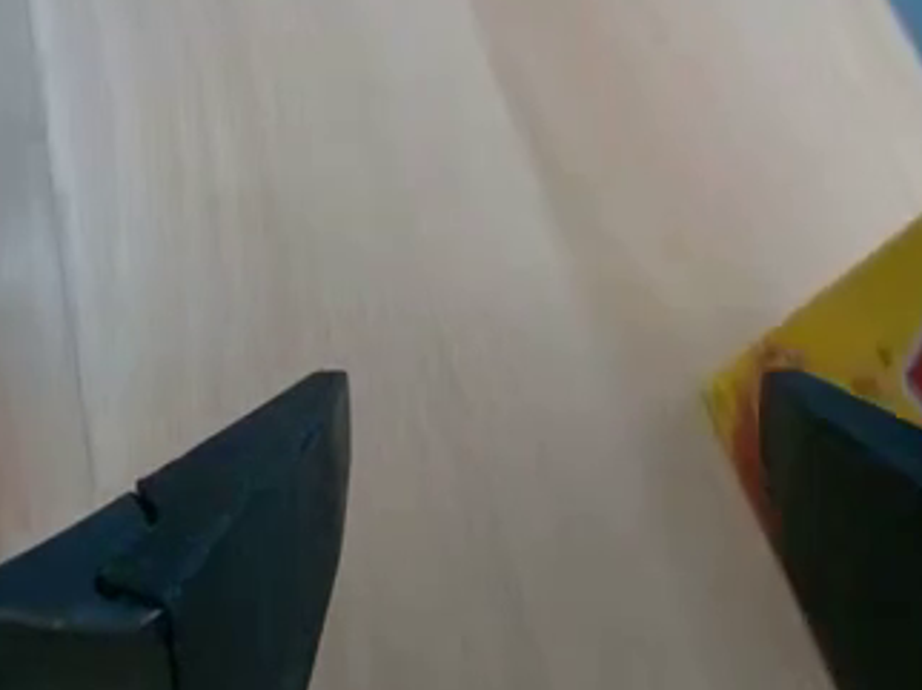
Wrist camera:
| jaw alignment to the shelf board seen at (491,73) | 0.9 cm to the left and 2.1 cm up |
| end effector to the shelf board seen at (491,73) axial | 10.1 cm |
